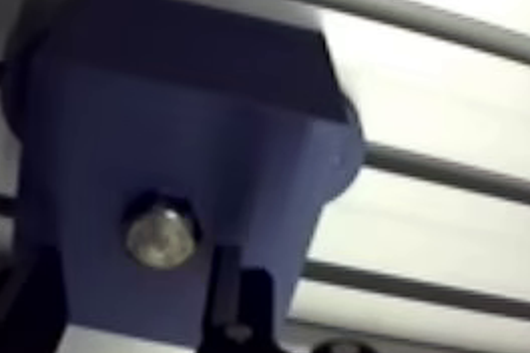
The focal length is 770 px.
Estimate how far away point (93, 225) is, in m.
0.186
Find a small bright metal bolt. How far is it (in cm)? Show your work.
Location: (161, 229)
Edges: (127, 235), (195, 235)
Size in the image = 195 − 127 = 68 px
Real size ≈ 1.6 cm
Distance = focal length × real size / size in the image = 770 × 1.6 / 68 = 18.1 cm
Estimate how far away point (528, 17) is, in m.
0.236
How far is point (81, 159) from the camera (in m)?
0.177
